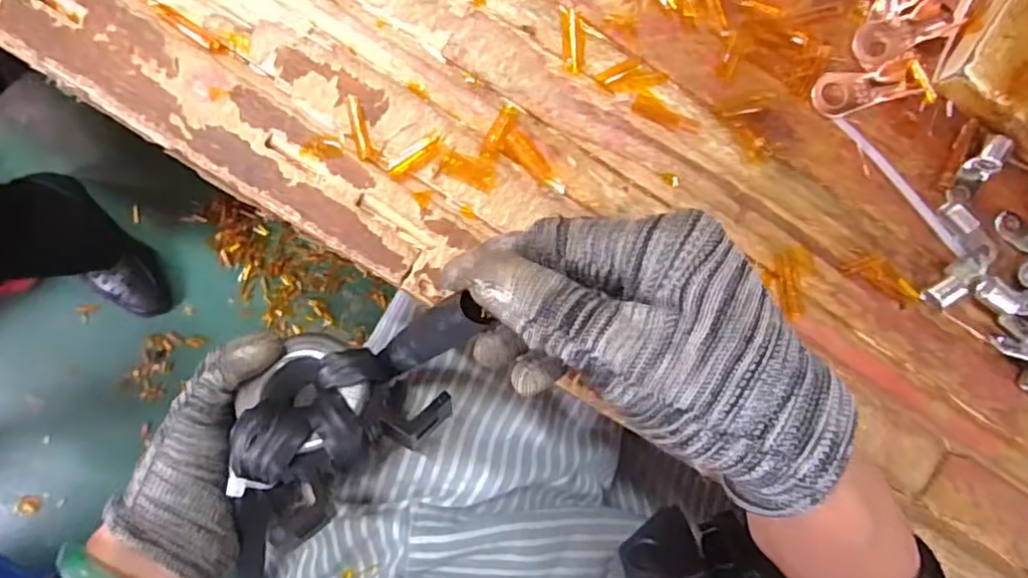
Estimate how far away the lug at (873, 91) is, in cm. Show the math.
Opposite edges: (810, 92), (916, 62)
Physical span: about 4.6 cm
Span in pixels = sqrt((916 - 810)^2 + (92 - 62)^2) = 110 px
Focal length: about 600 px
Distance from the camera = focal length * physical span / span in pixels = 600 * 4.6 / 110 = 25.1 cm
